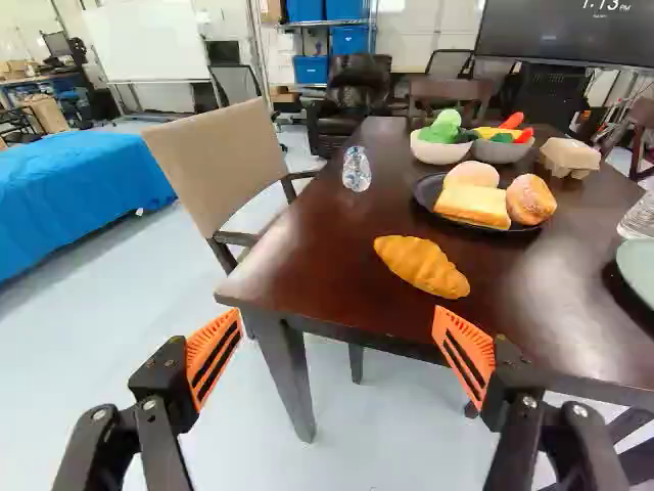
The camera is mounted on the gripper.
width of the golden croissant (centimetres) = 6.3
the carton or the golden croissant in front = golden croissant
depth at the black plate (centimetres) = 52.3
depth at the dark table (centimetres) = 34.6
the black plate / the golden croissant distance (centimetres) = 27.9
